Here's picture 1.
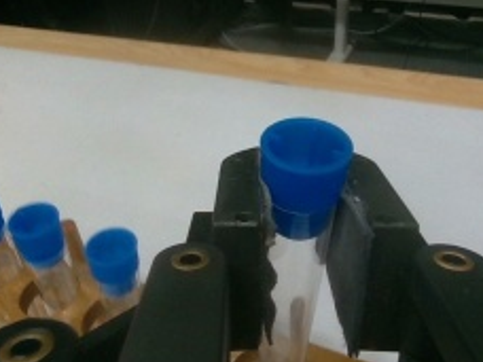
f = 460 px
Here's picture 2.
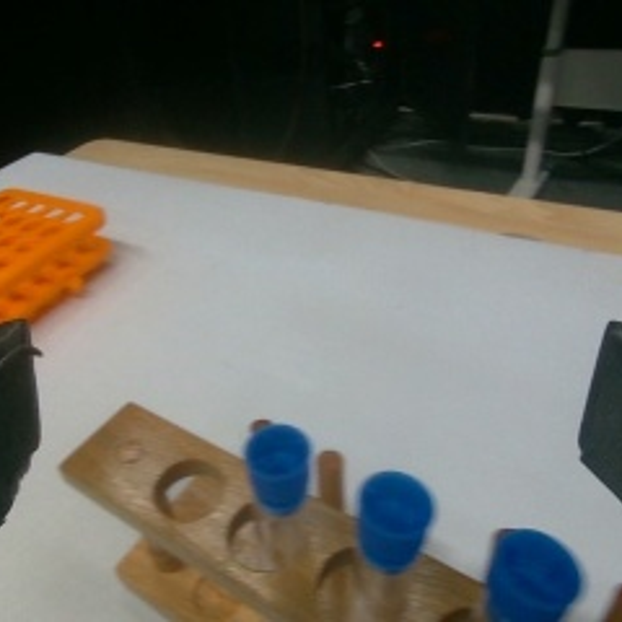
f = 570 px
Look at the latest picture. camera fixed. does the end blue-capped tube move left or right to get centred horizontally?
Left
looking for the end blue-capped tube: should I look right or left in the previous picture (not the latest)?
Left
